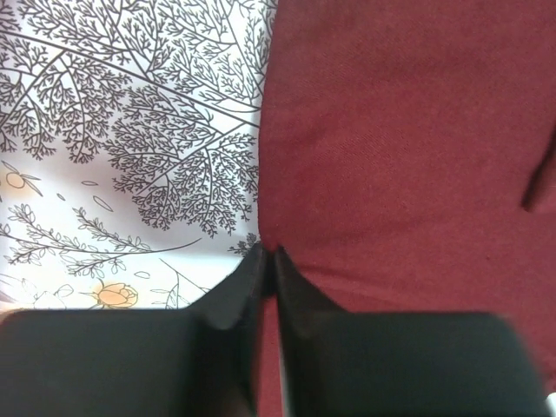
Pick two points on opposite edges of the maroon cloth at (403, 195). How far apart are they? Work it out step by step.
Physical span ≈ 10.6 cm
Endpoints: (260, 195), (523, 195)
Span in the image = 523 − 260 = 263 px
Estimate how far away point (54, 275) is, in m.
0.156
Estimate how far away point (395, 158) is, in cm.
12.6
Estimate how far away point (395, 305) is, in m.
0.167
